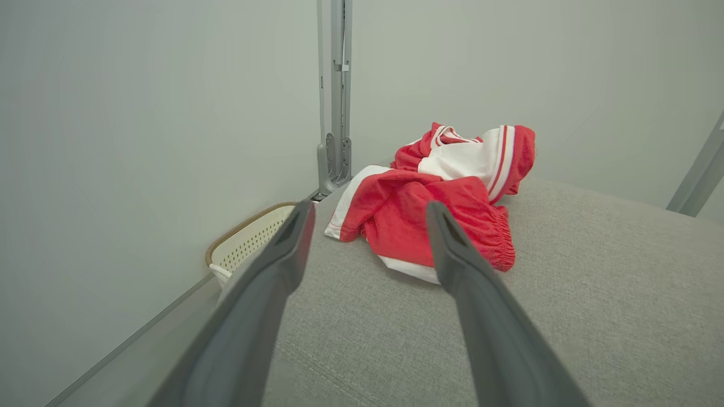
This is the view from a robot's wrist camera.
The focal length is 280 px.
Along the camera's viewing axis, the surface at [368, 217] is 31.9 cm out.
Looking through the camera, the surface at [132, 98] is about 41.6 cm away.
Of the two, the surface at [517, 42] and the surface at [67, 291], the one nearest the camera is the surface at [67, 291].
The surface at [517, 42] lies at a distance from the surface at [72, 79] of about 87.2 cm.
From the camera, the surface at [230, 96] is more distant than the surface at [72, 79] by 23.3 cm.
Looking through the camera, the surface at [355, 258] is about 30.8 cm away.
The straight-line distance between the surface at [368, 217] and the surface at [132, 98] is 41.3 cm.
